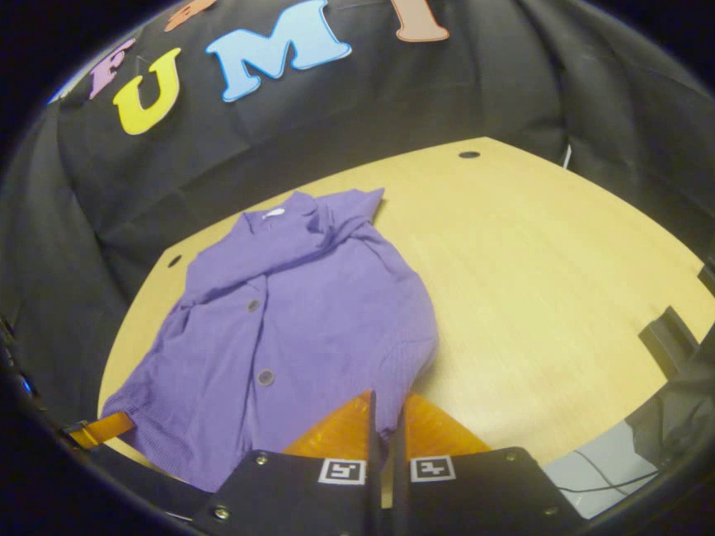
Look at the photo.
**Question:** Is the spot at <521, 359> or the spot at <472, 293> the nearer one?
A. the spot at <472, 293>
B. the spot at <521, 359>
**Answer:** B

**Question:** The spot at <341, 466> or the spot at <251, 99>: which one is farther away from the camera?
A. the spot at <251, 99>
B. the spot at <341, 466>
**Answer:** A

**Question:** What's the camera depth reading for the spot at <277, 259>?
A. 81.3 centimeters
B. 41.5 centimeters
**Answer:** B

